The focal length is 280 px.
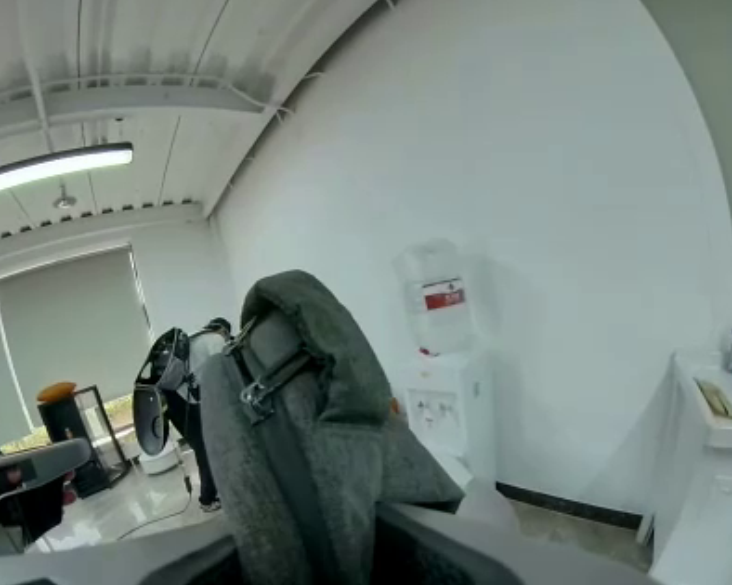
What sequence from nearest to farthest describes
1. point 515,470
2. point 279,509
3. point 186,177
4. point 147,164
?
1. point 279,509
2. point 515,470
3. point 147,164
4. point 186,177

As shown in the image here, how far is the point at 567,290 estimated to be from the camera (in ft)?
3.173

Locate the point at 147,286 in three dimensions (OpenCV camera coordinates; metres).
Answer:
(-2.383, -0.176, 2.636)

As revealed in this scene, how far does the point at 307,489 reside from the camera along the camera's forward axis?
71mm

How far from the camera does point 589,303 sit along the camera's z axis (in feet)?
2.988

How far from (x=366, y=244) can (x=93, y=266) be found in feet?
9.914

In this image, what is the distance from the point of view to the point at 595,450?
0.867 metres

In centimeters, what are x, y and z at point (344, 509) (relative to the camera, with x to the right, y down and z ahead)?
(-0.6, 6.6, 6.9)

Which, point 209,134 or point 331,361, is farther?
point 209,134

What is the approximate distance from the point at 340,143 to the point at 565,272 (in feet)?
4.538

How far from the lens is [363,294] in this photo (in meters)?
1.719

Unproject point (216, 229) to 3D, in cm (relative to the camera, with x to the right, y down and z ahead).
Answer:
(-181.8, -85.0, 327.2)

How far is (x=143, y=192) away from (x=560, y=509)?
409.0 centimetres

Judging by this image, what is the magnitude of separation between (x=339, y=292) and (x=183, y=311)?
2.111 meters

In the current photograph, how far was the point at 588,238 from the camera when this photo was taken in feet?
2.965

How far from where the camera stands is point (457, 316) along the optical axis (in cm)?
109.2

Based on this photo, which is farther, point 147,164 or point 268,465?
point 147,164

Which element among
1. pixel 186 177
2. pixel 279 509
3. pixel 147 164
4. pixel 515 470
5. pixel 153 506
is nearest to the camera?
pixel 279 509

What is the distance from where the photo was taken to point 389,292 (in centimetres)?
157.9

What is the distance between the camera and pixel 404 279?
1.176 metres

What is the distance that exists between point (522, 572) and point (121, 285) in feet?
12.130

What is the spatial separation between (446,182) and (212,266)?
289.7 centimetres
